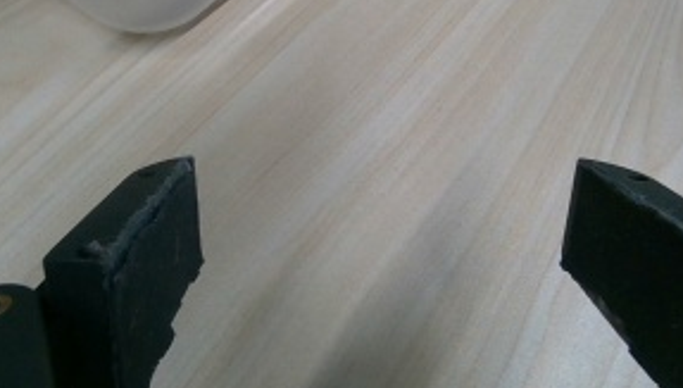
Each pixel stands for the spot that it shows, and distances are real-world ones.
The distance from pixel (x=255, y=324) to pixel (x=489, y=51) is 12.0 cm.
The distance between the lens and pixel (x=412, y=17) is 18.2 cm.
From the camera's viewpoint, the closer of pixel (x=298, y=110) and pixel (x=627, y=32) is pixel (x=298, y=110).
The scene depth at pixel (x=489, y=51) is 17.9 cm.
A straight line from pixel (x=462, y=239) to pixel (x=298, y=110) would be 6.2 cm long.
